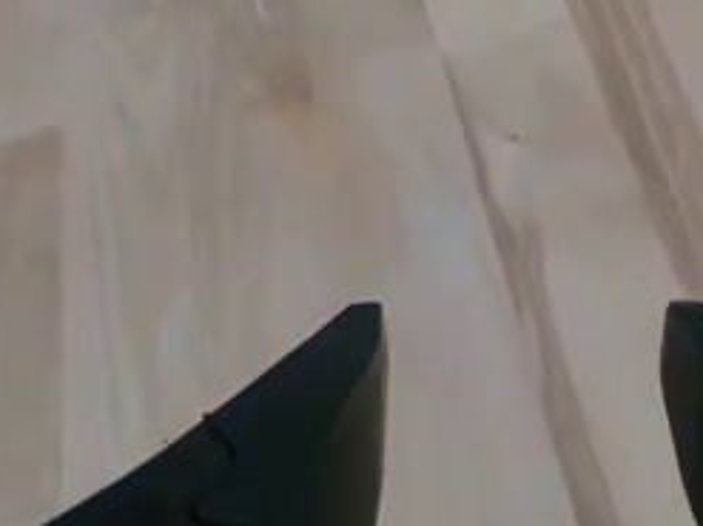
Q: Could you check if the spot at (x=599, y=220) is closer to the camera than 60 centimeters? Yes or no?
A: yes
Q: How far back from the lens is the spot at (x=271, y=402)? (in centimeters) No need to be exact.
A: 8 centimeters
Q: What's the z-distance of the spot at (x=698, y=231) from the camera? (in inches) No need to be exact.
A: 10 inches
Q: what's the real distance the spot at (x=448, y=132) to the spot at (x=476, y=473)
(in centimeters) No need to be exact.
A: 11 centimeters
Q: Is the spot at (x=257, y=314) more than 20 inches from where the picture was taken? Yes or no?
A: no
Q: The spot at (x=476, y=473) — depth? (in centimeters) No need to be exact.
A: 25 centimeters
